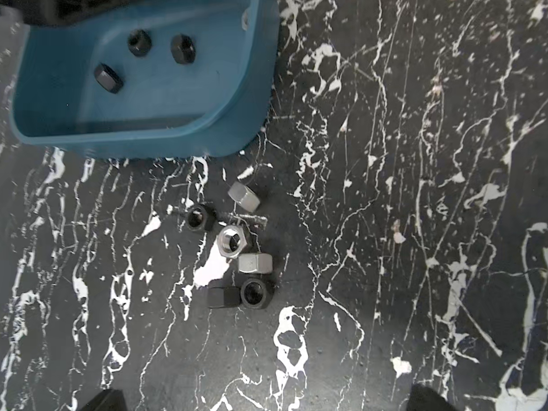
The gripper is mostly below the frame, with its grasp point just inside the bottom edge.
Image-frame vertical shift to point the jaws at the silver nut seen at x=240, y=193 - up
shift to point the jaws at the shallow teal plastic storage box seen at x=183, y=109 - 81 millimetres left, 58 millimetres up
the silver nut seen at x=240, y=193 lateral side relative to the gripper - left
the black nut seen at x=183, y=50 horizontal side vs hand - left
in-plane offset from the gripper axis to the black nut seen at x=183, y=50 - 79 millimetres left, 104 millimetres up
